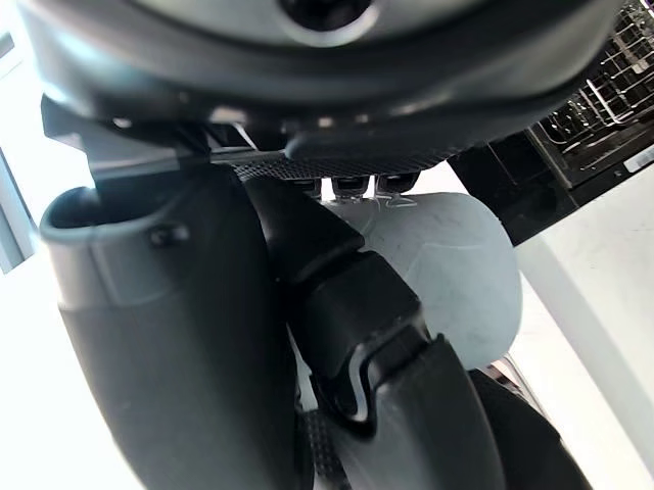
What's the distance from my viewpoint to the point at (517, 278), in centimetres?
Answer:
9.4
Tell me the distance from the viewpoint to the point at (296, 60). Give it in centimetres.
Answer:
4.1
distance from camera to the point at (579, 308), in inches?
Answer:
13.3
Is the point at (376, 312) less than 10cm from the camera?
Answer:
yes
